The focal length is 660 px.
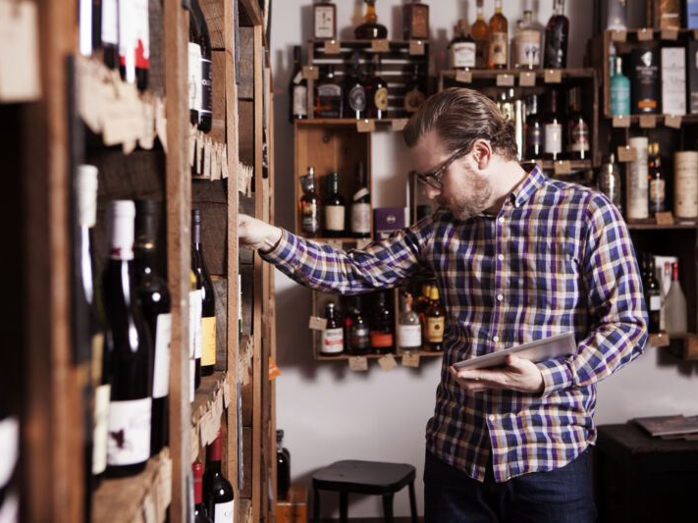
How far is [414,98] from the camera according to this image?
3.35 m

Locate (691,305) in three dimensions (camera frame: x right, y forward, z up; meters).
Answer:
(1.72, 3.26, -0.22)

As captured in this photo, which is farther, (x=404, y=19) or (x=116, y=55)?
(x=404, y=19)

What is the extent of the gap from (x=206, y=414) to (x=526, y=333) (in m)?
0.92

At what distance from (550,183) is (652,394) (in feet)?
7.66

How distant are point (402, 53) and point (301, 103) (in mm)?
602

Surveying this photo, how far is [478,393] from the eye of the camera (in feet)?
5.48

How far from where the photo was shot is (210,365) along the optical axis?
3.98 ft

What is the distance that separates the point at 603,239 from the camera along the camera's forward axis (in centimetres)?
159

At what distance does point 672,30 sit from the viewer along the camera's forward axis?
10.5 feet

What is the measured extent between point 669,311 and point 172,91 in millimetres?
3193

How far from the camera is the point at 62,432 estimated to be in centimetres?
41

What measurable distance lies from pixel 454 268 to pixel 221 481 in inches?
32.7

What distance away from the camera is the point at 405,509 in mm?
3525

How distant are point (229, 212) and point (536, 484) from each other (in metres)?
0.98

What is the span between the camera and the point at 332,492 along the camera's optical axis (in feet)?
11.5

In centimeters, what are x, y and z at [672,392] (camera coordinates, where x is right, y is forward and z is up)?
(177, 356, -72)

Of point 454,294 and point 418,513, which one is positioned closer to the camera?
point 454,294

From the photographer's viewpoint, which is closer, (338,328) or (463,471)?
(463,471)

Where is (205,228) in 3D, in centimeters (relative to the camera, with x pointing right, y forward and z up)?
(-28, 130, 7)

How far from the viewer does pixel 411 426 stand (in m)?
3.52

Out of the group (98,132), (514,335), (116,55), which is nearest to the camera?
(98,132)

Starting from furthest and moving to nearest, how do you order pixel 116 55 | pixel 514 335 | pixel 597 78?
pixel 597 78 > pixel 514 335 > pixel 116 55
